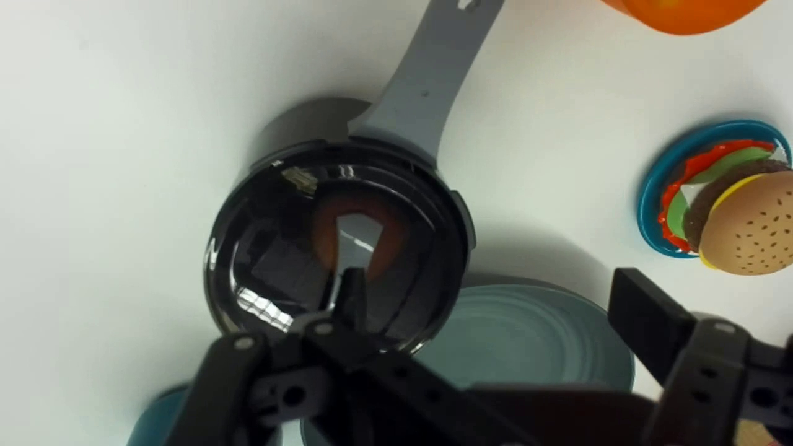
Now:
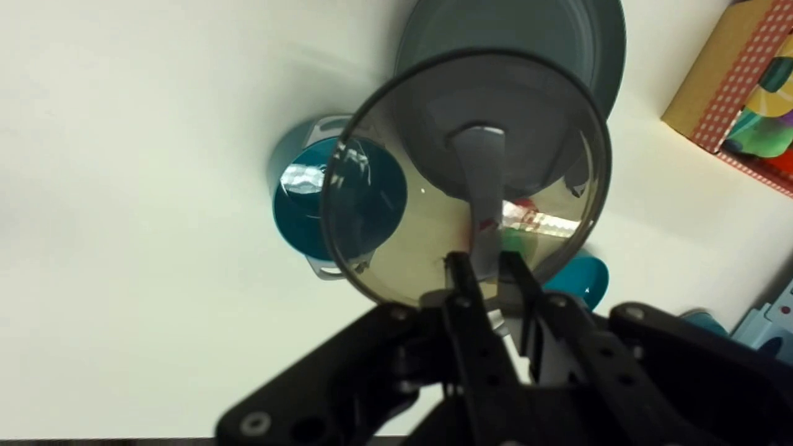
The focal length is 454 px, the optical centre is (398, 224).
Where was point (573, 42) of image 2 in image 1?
[551, 367]
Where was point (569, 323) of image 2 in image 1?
on the gripper
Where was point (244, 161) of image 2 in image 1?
[103, 403]
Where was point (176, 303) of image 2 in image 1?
out of view
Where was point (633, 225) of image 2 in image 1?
out of view
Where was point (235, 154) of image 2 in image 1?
[93, 396]
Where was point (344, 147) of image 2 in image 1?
moved
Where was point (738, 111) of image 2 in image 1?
out of view
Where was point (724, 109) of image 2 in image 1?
out of view
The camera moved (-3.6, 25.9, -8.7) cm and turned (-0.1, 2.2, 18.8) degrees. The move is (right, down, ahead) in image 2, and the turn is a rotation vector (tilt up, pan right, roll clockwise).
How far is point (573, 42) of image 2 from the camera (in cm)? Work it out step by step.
In image 1: (551, 367)
Lens distortion: small
Corrected for the turn = (551, 367) rotated by (0.1, -2.2, -18.8) degrees = (569, 311)
Shift in y = 311 - 42 = 269 px
Pixels from centre = 311 - 224 = 87 px
Depth = (focal length * move down - pixels from centre * move ahead) / shift = (454 * 25.9 - 87 * (-8.7)) / 269 = (11758.6 - (-756.9)) / 269 = 12515.5 / 269 = 46.5 cm
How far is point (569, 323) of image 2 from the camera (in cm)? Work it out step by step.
In image 1: it moves with the camera, so can't triangulate
Depth by eye: about 11.5 cm
